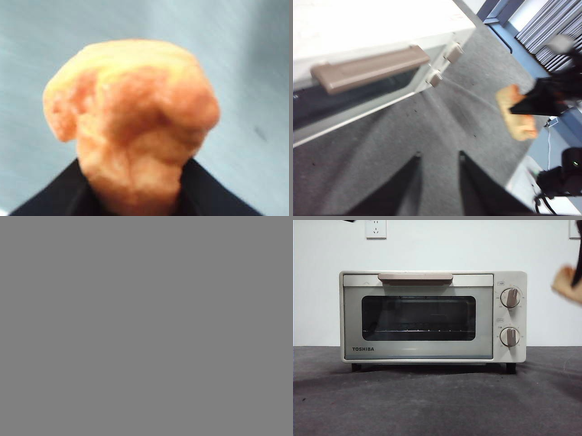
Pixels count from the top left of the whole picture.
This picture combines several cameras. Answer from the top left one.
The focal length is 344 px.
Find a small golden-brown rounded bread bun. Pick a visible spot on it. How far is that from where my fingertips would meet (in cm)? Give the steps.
Where the fingertips would meet: at (135, 147), depth ≈ 12.3 cm
Small golden-brown rounded bread bun: at (134, 123), depth ≈ 7.9 cm
Ahead = object depth − fingertip depth = 7.9 − 12.3 = -4.4 cm
Right of the fingertips ≈ -0.1 cm
Down from the fingertips ≈ -1.6 cm
Total distance = √(ahead² + right² + down²) = √((-4.4)² + (-0.1)² + (-1.6)²) = 4.7 cm
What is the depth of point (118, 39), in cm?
28.4
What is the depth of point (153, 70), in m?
0.082
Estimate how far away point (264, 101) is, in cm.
24.1
